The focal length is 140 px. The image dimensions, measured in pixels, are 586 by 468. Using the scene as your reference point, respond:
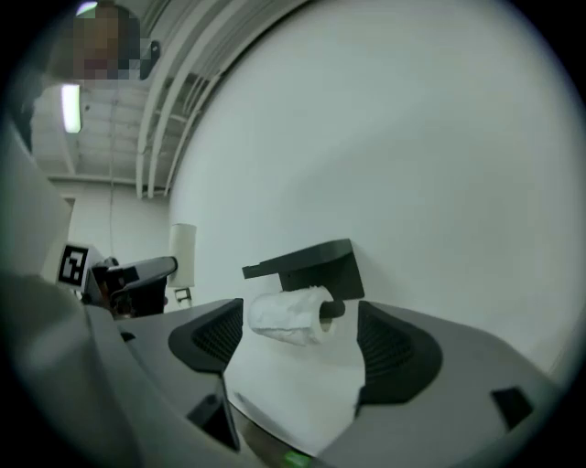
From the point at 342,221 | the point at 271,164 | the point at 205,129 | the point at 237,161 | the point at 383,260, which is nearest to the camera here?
the point at 383,260

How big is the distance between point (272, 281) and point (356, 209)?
24.8cm

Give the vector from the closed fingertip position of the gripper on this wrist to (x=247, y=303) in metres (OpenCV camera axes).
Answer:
(-0.141, 0.157, 0.277)

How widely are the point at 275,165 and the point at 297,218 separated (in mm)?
155

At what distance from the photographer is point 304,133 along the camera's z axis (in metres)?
0.28

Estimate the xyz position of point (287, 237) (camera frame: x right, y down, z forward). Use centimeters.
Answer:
(-2.0, 0.6, 30.0)

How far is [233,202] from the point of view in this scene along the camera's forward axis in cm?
42.8

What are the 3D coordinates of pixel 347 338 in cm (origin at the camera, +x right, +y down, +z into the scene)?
(10.0, 20.4, 22.2)

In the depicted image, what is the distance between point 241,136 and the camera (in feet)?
1.40

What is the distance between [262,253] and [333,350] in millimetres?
279

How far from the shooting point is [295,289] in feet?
0.93

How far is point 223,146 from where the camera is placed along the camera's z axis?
50.6 cm

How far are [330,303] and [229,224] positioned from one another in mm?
406

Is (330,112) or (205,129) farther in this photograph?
(205,129)

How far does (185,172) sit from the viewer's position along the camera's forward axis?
96.3 centimetres

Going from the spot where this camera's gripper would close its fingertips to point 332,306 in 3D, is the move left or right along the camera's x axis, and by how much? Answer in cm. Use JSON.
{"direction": "right", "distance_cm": 5.3}

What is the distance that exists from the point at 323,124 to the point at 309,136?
41 millimetres

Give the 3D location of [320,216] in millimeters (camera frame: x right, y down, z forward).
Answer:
(47, -35, 257)

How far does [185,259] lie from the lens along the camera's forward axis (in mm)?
186

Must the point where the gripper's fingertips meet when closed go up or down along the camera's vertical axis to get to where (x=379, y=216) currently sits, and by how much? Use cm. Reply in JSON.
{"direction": "up", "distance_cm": 8.2}

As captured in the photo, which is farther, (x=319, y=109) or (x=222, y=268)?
(x=222, y=268)

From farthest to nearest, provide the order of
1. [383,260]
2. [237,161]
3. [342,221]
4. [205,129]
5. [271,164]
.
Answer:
[205,129], [237,161], [271,164], [342,221], [383,260]

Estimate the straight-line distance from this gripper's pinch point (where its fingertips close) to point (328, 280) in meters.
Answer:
0.16

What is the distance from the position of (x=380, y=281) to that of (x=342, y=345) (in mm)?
156

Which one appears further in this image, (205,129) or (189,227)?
(205,129)

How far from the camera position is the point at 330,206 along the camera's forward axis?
0.805ft

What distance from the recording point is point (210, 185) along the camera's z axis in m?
0.56
